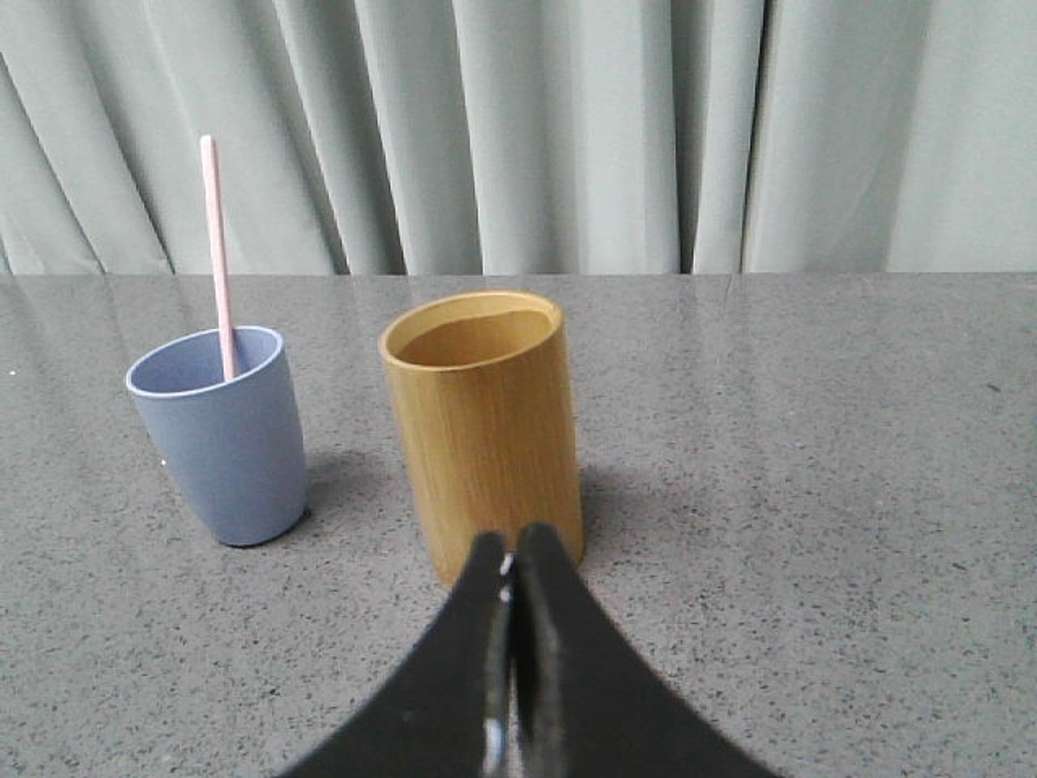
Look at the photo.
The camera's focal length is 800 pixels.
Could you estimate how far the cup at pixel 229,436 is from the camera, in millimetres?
397 mm
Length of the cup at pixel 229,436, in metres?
0.119 m
